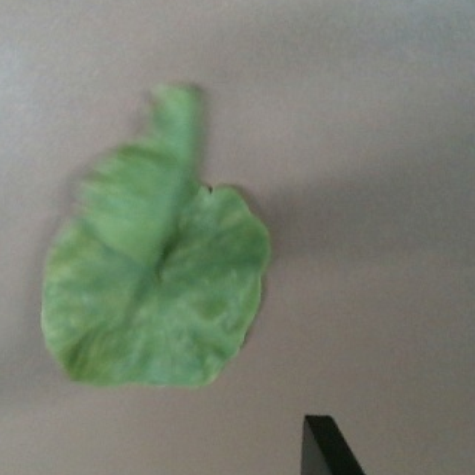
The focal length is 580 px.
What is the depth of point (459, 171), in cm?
26.5
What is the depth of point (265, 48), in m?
0.253
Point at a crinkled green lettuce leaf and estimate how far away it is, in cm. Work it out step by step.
Pixel: (157, 267)
Endpoints: (81, 207), (260, 296)
Size in pixels = sqrt((260 - 81)^2 + (296 - 207)^2) = 200 px
True size ≈ 9.5 cm
Distance from the camera = focal length * true size / size in pixels = 580 * 9.5 / 200 = 27.6 cm
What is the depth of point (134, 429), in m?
0.301
